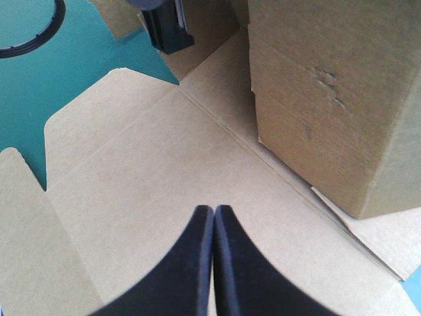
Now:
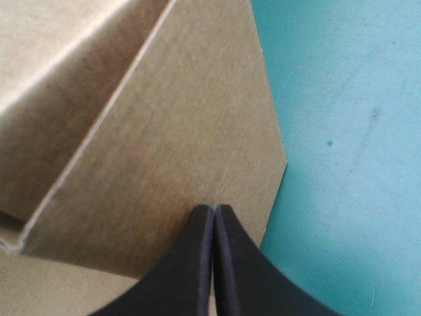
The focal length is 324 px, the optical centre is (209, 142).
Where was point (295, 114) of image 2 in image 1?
out of view
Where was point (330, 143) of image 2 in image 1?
out of view
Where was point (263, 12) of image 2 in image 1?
out of view
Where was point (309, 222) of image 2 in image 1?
out of view
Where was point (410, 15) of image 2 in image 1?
out of view
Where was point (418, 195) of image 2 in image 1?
out of view
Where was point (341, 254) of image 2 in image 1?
out of view
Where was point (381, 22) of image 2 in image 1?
out of view
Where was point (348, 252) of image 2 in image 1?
out of view
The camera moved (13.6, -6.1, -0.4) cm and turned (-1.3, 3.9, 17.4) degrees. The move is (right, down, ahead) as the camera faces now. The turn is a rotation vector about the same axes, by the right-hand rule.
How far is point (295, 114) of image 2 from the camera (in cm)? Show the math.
In image 1: out of view, so can't triangulate
Depth ≈ 25.7 cm
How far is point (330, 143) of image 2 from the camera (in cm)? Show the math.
In image 1: out of view, so can't triangulate
Depth ≈ 24.0 cm
